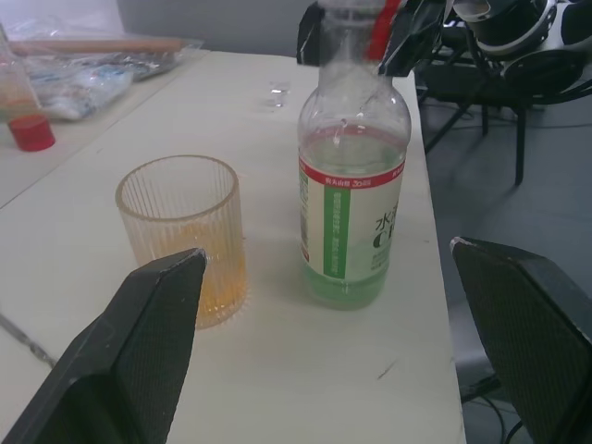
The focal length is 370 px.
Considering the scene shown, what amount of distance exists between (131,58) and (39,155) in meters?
0.238

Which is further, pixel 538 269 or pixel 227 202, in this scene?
pixel 227 202

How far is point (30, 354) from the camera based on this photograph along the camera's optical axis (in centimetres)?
21.9

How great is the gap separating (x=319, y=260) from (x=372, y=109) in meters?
0.097

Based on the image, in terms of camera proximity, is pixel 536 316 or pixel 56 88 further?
pixel 56 88

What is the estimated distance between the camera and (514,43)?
11.57 inches

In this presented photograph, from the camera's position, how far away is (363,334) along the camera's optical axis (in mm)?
234

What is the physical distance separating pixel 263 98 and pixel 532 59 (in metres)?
0.341

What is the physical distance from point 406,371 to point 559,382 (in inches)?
6.52

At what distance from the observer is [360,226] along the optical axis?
206 millimetres

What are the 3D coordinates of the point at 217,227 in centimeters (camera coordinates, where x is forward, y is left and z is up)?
(20.5, 4.4, -0.2)

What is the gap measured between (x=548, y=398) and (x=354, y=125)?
142mm

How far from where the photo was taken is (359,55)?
6.80 inches

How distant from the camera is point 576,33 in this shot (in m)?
0.279

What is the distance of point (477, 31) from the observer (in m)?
0.298

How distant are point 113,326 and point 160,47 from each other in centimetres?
66.0

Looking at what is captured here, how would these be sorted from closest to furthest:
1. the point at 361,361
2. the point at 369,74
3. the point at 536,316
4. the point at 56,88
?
1. the point at 536,316
2. the point at 369,74
3. the point at 361,361
4. the point at 56,88

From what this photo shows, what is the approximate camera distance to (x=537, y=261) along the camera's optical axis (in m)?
0.073

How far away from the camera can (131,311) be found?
0.065 metres

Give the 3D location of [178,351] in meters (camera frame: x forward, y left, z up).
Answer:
(0.078, 0.025, -0.027)

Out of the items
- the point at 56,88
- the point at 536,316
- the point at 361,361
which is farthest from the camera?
the point at 56,88

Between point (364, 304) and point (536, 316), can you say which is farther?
point (364, 304)

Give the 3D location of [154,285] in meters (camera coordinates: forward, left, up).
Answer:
(0.070, 0.027, -0.012)
